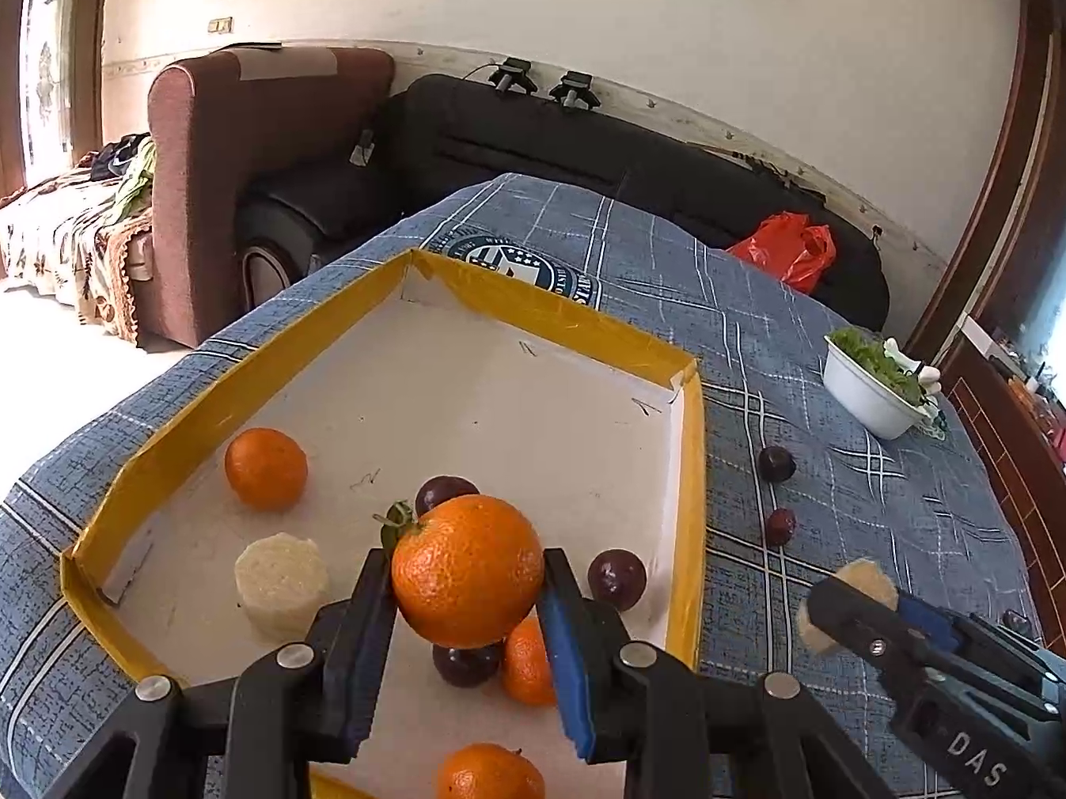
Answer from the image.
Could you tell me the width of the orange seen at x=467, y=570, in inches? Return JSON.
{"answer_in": 1.4}
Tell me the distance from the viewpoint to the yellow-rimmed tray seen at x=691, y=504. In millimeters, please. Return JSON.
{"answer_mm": 224}
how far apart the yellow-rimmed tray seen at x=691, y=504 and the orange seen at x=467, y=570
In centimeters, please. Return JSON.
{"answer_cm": 17.0}
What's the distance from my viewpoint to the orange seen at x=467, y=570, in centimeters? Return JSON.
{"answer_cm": 9.6}
